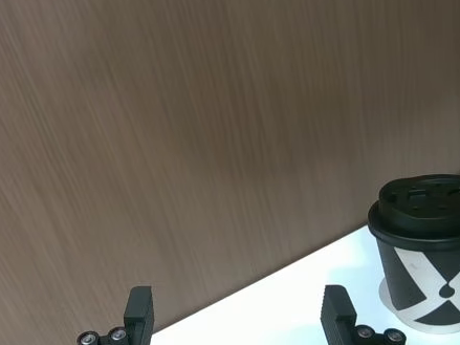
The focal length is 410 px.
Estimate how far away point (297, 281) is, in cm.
44.0
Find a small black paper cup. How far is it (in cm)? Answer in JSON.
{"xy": [435, 223], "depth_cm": 27.7}
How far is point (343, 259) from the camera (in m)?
0.453
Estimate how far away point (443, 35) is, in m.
0.471
